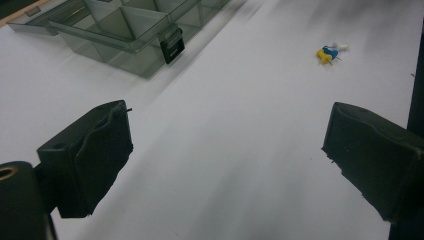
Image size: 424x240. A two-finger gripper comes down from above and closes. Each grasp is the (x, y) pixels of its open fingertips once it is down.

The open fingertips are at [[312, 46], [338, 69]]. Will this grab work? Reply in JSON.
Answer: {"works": true}

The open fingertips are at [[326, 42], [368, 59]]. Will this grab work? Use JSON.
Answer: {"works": false, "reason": "misses"}

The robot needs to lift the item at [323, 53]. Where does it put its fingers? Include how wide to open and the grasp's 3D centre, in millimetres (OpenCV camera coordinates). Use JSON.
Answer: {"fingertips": [[316, 45], [335, 68]], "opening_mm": 36, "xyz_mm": [106, -58, 199]}

